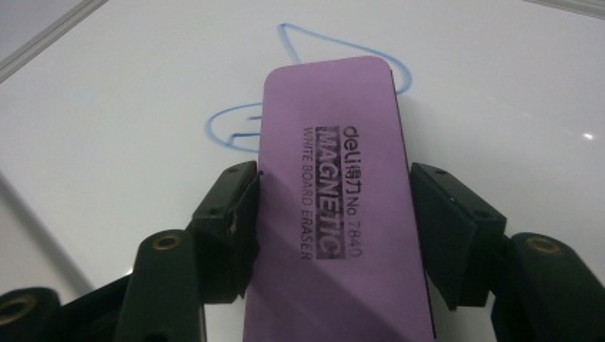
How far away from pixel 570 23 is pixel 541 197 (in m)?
0.095

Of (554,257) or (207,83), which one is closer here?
(554,257)

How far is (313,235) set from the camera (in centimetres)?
8.3

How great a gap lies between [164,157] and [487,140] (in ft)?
0.486

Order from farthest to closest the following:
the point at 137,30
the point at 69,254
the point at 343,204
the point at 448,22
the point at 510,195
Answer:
the point at 137,30
the point at 448,22
the point at 69,254
the point at 510,195
the point at 343,204

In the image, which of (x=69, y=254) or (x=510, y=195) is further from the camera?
(x=69, y=254)

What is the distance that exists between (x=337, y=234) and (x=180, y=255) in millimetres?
40

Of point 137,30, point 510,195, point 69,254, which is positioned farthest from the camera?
point 137,30

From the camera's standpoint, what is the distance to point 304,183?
0.295 ft

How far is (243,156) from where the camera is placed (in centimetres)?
14.6

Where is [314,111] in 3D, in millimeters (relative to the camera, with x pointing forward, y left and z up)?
(99, -4, 19)

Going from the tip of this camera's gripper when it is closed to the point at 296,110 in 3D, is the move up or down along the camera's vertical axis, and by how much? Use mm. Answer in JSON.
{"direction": "up", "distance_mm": 28}

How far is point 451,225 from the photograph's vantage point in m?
0.072

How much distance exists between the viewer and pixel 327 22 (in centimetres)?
17.6

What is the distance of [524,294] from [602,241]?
8.0cm

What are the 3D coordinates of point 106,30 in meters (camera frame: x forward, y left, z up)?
(0.213, 0.135, 0.098)

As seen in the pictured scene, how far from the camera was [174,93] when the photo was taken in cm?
17.3

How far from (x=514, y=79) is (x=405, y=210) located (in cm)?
10.3

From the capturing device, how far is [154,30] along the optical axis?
0.202 metres

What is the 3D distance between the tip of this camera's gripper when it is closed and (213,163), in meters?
0.063

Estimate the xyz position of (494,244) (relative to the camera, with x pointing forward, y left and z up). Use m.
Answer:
(0.066, -0.042, -0.016)

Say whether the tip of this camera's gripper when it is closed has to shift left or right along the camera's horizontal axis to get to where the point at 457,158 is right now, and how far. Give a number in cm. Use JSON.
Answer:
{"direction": "right", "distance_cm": 5.5}

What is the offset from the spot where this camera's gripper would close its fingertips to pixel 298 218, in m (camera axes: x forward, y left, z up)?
(-0.026, 0.010, -0.005)

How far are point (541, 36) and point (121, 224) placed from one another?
216 millimetres

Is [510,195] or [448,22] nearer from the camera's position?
[510,195]

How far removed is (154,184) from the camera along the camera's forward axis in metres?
0.148

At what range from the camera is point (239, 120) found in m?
0.156
